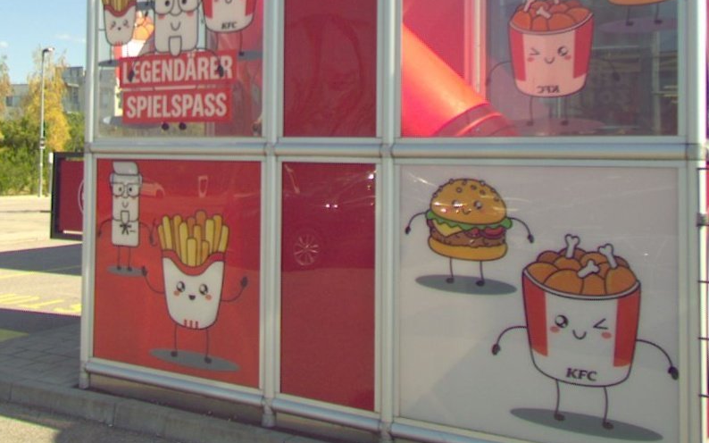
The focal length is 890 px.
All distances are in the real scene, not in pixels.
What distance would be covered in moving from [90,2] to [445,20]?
198 cm

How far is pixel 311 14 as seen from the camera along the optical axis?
4213mm

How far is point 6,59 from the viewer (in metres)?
60.2

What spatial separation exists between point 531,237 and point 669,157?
0.58 meters

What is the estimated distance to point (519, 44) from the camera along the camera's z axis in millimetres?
4973

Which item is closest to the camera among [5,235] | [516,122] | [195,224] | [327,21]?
[516,122]

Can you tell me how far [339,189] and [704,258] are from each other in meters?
1.47

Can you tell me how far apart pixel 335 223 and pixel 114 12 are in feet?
5.66

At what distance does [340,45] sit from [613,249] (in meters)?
1.44

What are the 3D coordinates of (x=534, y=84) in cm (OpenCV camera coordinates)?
(92, -71, 491)

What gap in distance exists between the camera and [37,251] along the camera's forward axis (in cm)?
1321

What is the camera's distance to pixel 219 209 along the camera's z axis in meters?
4.49

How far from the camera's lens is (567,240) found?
3834 mm

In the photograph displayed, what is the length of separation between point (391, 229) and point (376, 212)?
15cm

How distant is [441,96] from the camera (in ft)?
14.0

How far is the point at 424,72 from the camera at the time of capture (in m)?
4.20

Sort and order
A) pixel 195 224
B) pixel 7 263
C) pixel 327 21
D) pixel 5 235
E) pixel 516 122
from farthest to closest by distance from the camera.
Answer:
pixel 5 235, pixel 7 263, pixel 195 224, pixel 327 21, pixel 516 122

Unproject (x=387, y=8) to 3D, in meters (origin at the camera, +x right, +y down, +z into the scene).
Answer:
(0.15, -0.92, 3.99)

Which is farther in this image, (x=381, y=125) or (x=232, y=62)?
(x=232, y=62)

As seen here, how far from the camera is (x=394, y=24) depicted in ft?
13.1

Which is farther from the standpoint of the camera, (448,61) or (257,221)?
(257,221)

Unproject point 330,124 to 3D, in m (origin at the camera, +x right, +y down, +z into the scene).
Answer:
(-0.11, -0.44, 4.22)
